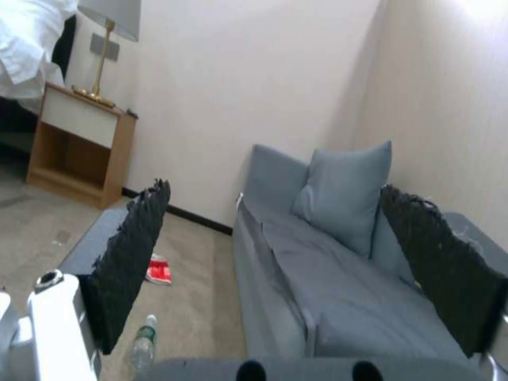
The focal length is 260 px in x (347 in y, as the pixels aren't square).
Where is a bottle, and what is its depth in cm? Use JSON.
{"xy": [143, 344], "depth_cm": 67.4}
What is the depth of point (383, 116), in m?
1.748
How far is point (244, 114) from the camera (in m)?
1.950
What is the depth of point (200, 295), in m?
1.127
